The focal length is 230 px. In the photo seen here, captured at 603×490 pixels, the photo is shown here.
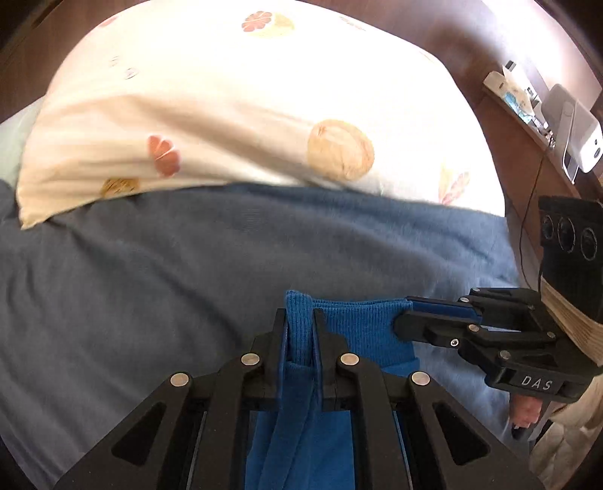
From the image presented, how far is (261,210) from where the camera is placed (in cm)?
17.3

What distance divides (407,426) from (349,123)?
18.8 cm

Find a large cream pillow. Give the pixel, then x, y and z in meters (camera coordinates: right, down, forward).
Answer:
[245, 112], at (-0.038, -0.101, 0.139)

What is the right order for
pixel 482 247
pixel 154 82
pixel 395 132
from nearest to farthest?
pixel 154 82 → pixel 395 132 → pixel 482 247

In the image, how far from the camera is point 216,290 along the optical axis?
14.5cm

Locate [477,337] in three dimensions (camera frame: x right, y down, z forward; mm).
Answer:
(95, 44, 91)

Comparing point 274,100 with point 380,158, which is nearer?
point 274,100

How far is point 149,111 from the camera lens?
12.0 centimetres

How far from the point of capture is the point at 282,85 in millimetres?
135

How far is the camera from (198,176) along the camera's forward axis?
6.64 inches

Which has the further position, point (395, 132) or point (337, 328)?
point (395, 132)

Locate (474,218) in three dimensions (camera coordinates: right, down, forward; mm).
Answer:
(203, -44, 209)

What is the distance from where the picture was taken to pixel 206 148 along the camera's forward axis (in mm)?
152

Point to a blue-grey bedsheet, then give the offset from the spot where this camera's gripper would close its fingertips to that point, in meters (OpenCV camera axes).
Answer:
(150, 283), offset (-0.102, -0.016, 0.005)

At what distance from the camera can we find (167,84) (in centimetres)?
11.3

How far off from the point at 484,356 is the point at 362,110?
7.37 inches

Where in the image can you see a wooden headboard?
(433, 29)

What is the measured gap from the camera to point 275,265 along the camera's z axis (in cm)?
15.9

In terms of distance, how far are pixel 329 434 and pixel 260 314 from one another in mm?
91

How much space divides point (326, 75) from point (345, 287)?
16.6 cm
